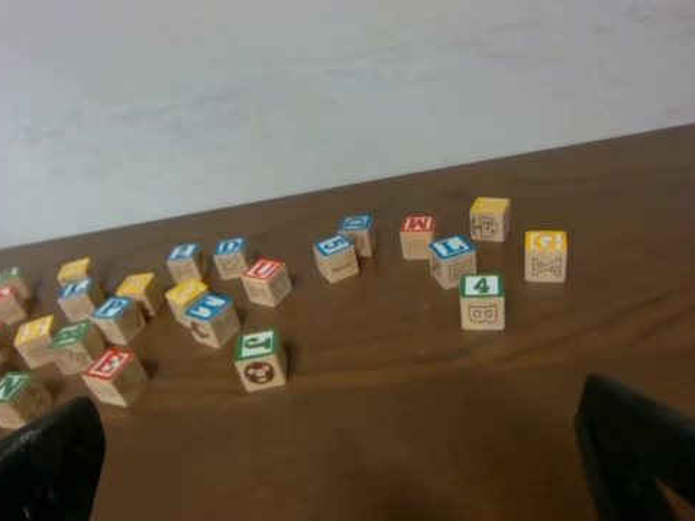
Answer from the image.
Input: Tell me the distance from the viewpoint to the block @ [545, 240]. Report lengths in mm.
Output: about 372 mm
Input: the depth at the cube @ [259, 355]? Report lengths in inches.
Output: about 12.9 in
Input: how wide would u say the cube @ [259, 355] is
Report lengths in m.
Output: about 0.033 m
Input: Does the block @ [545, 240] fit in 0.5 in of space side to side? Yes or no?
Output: no
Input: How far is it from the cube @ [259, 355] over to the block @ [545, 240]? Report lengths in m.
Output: about 0.239 m
